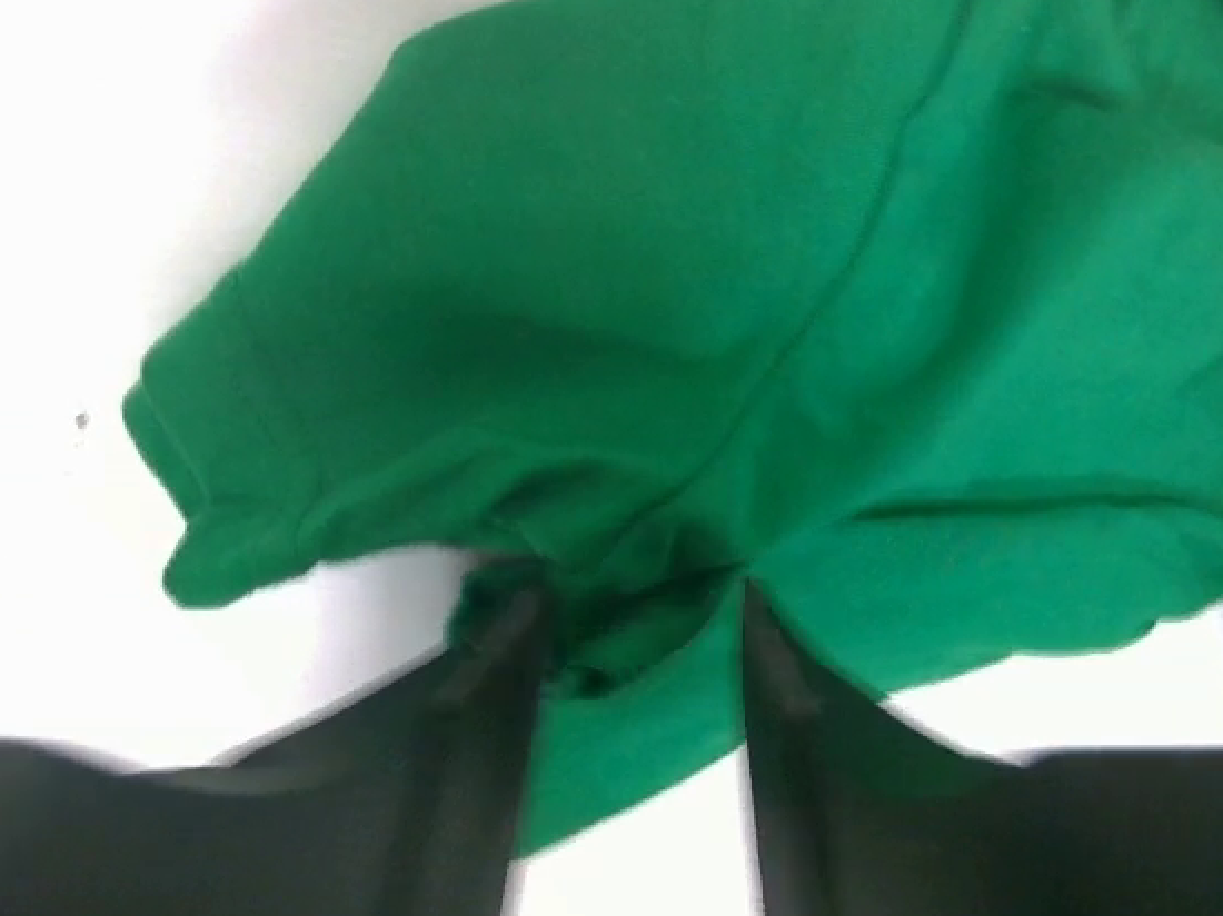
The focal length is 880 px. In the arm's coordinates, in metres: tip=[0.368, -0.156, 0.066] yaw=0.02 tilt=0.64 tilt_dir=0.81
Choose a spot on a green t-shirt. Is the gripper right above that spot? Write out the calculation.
Green t-shirt: pixel (923, 292)
Going straight down, the gripper lands at: (588, 537)
Gap right in the picture: about 0.081 m
Gap up in the picture: about 0.038 m
Picture right, in the arm's axes = (cos(yaw), sin(yaw)) = (cos(0.02), sin(0.02)) = (1.000, 0.020)
Picture up, in the arm's axes = (-sin(yaw), cos(yaw)) = (-0.020, 1.000)
Move = gap right * picture right + gap up * picture up = 0.081 * (1.000, 0.020) + 0.038 * (-0.020, 1.000) = (0.080, 0.040) m
Goal = tip + move = (0.368, -0.156) + (0.080, 0.040) = (0.448, -0.116) m
Distance to move = sqrt(0.080^2 + 0.040^2) = 0.089 m
Lined up (within 0.02 m)? 0.089 >= 0.02, so no
